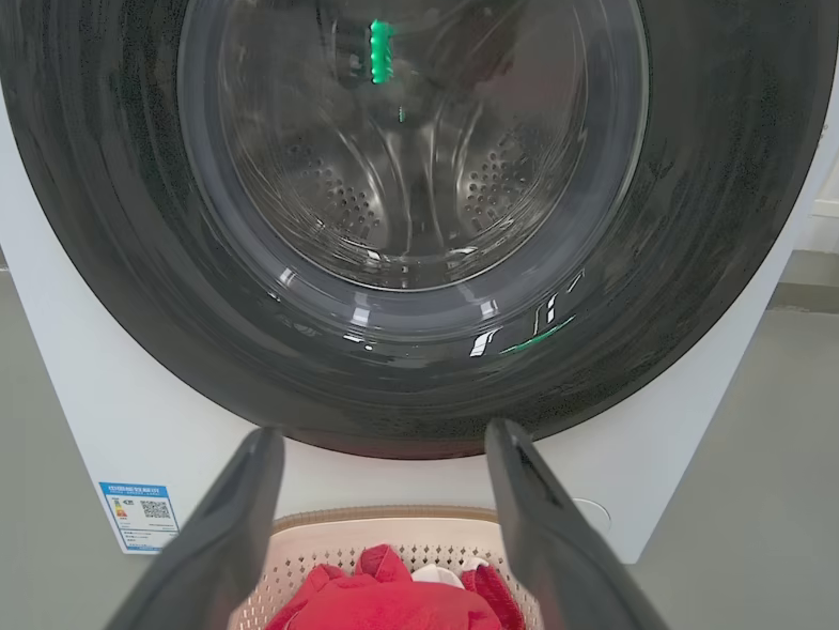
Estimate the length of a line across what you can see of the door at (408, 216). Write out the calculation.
True size ≈ 45.0 cm
Endpoints: (43, 216), (788, 216)
Apparent size = 788 - 43 = 745 px
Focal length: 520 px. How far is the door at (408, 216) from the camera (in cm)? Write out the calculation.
Depth = focal length × true size / apparent size = 520 × 45.0 / 745 = 31.4 cm
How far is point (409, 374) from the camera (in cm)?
38.8
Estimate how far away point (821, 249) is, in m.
1.335
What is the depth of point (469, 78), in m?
0.312
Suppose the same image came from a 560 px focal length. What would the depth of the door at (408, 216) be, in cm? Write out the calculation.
Depth = focal length × true size / apparent size = 560 × 45.0 / 745 = 33.8 cm
